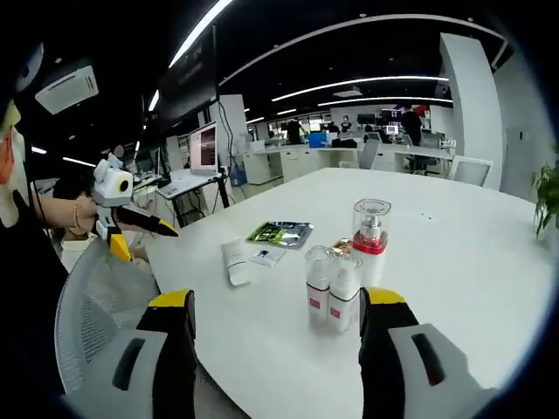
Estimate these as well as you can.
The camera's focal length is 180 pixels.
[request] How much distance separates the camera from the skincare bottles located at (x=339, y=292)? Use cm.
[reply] Its depth is about 17.0 cm.
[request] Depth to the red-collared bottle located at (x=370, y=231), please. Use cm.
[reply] Roughly 17.6 cm.
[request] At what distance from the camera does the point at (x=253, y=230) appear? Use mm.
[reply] Roughly 534 mm.
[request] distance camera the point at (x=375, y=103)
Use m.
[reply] Roughly 4.647 m from the viewpoint.
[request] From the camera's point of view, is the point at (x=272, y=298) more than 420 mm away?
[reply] no
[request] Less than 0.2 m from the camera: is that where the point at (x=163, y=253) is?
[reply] no
